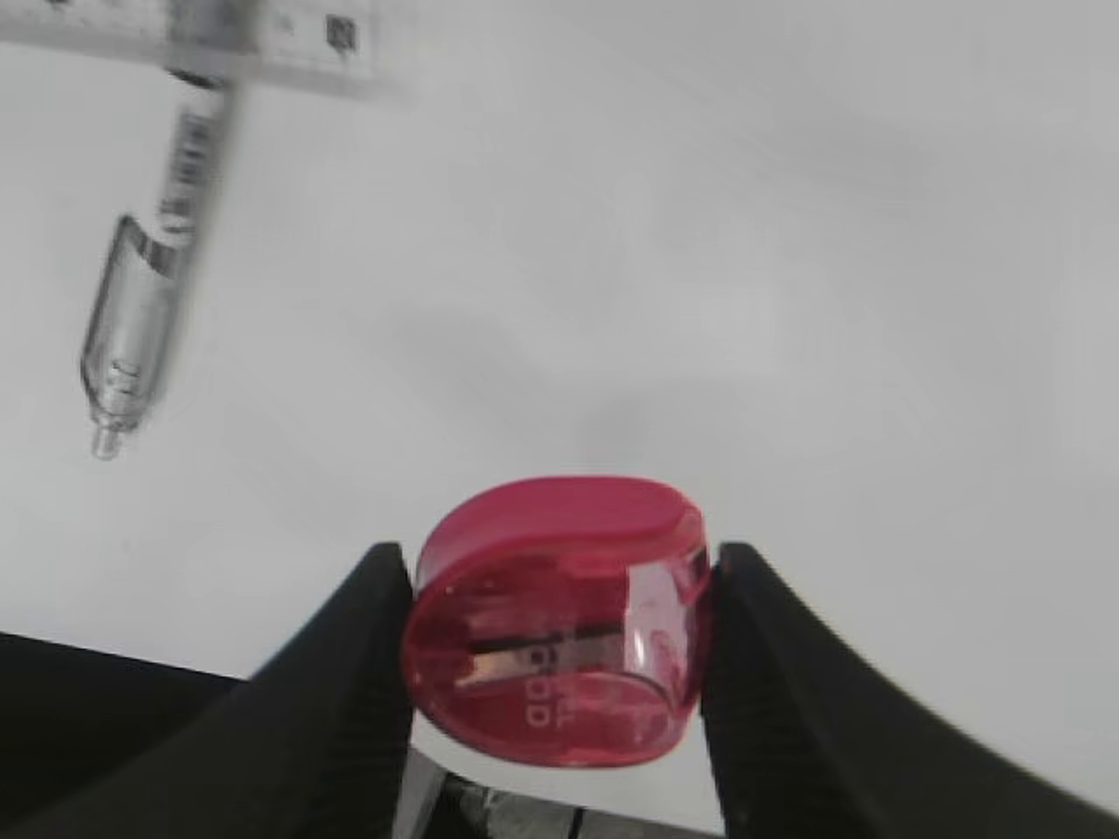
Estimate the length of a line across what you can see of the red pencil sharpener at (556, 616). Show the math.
Real size: about 3.8 cm
Edge pixels: (556, 476), (556, 768)
Apparent size = 768 - 476 = 292 px
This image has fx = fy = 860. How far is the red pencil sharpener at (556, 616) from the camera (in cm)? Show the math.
Depth = focal length * real size / apparent size = 860 * 3.8 / 292 = 11.2 cm
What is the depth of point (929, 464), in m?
0.200
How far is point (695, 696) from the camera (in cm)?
11.5
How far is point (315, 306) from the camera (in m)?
0.190
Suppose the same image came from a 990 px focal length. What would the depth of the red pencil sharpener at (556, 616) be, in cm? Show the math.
Depth = focal length * real size / apparent size = 990 * 3.8 / 292 = 12.9 cm
